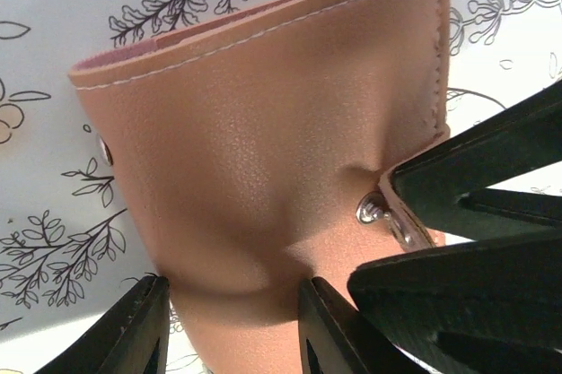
Q: how far are the fingertips from the tan-brown holder at pixel column 257, row 111 (centimeters)? A rough figure will do. Digits only. 5
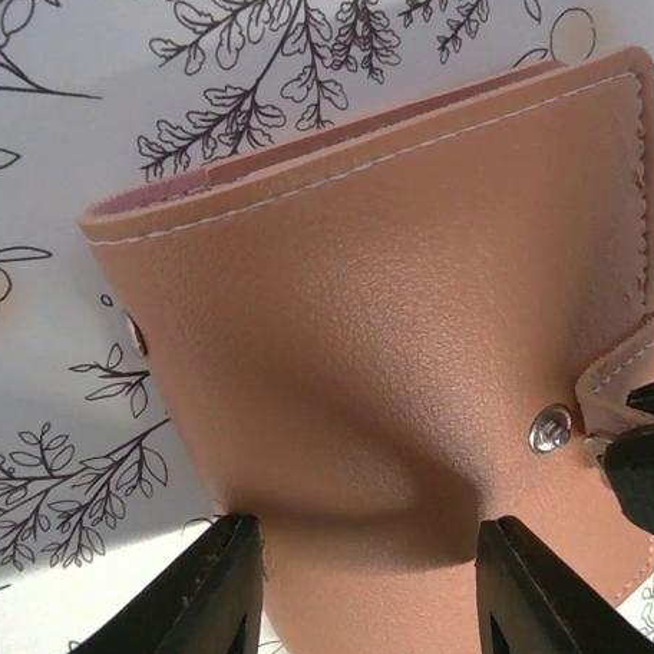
Q: how far are the fingertips from the tan-brown holder at pixel column 386, row 280 (centimeters)? A rough figure will do. Digits only. 4
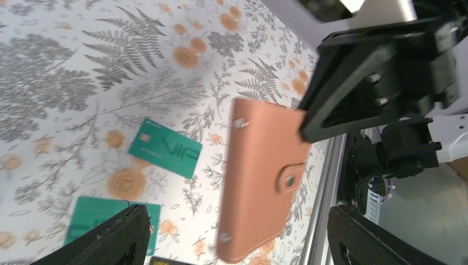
Q: how far are the fingertips from the card at pixel column 160, row 146 (centimeters)? A rough figure will do. Digits only. 23
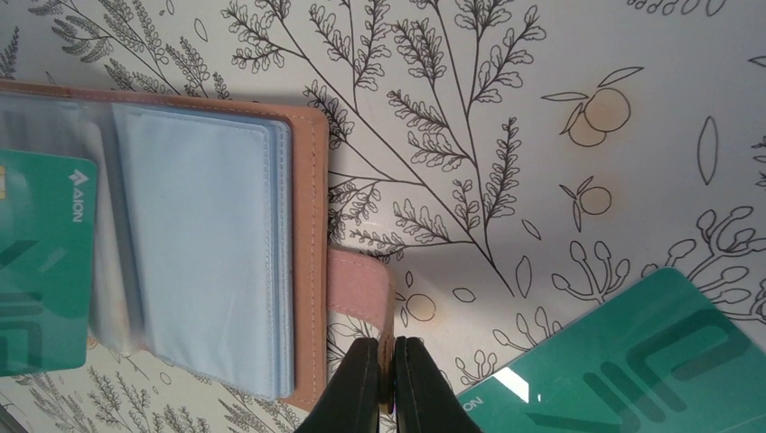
Q: how far are the fingertips from the teal-green card at pixel column 46, row 182 (centimeters)? A rough figure will do. Digits only. 12
